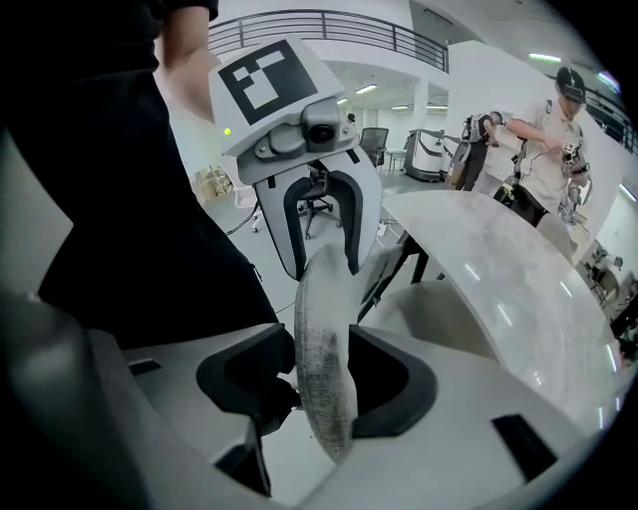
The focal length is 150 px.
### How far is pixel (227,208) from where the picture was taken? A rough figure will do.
About 239 centimeters.

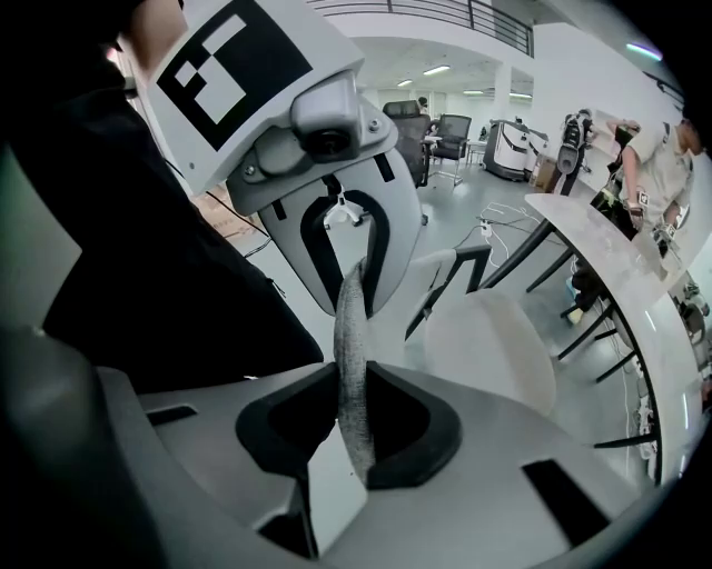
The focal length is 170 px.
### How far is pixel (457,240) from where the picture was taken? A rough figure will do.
About 132 centimeters.

